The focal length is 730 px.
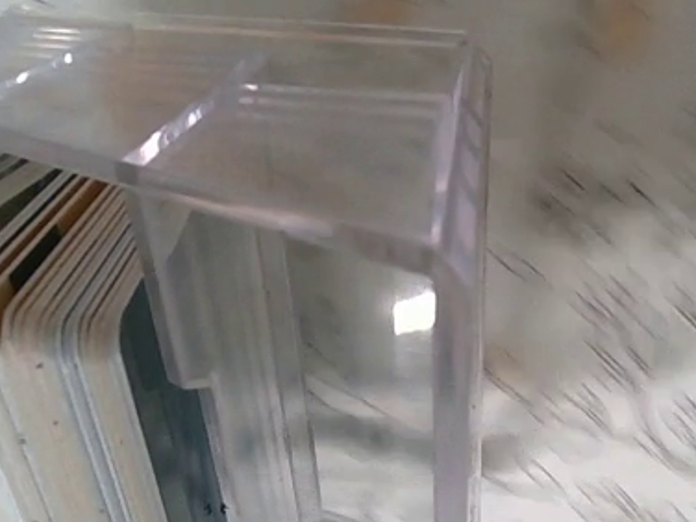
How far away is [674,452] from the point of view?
137 millimetres

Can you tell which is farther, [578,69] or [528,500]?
[528,500]

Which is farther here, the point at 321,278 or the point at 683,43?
the point at 321,278

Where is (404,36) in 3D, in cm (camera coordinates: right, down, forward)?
(1.1, -4.4, 14.5)

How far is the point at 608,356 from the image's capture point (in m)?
0.139

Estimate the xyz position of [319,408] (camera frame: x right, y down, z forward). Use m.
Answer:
(-0.007, 0.036, 0.179)

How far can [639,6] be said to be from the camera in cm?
12.2

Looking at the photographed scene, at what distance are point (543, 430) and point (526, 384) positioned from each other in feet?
0.036

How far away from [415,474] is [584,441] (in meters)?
0.043

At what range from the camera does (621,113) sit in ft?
0.419

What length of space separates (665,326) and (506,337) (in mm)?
33

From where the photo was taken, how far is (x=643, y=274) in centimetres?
13.2

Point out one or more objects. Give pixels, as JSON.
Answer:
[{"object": "clear card holder", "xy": [287, 108]}]

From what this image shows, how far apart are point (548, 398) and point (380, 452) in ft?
0.151

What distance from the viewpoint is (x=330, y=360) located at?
173 mm

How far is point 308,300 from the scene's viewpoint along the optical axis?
0.172 m

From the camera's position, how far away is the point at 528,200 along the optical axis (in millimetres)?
140

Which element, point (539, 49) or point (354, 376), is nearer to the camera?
point (539, 49)
